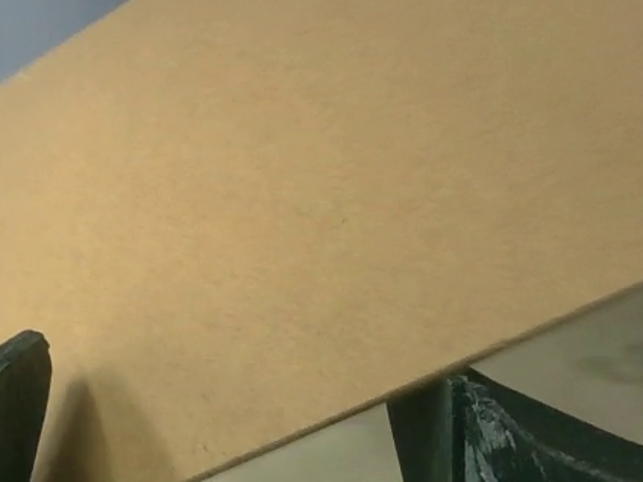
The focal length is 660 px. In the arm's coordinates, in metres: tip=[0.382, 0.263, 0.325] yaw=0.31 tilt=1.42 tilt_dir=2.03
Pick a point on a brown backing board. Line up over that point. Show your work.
Brown backing board: at (445, 111)
Going straight down, the gripper lands at: (216, 341)
Gap right in the picture ≈ 0.050 m
Gap up in the picture ≈ 0.057 m
Picture right, in the arm's axes = (cos(yaw), sin(yaw)) = (cos(0.31), sin(0.31)) = (0.952, 0.305)
Picture up, in the arm's axes = (-sin(yaw), cos(yaw)) = (-0.305, 0.952)
Move = gap right · picture right + gap up · picture up = 0.050 · (0.952, 0.305) + 0.057 · (-0.305, 0.952) = (0.030, 0.070) m
Target = tip + move = (0.382, 0.263) + (0.030, 0.070) = (0.412, 0.333) m
Length of the move = √(0.030² + 0.070²) = 0.076 m
Lined up before moving (within 0.02 m)? 0.076 ≥ 0.02, so no
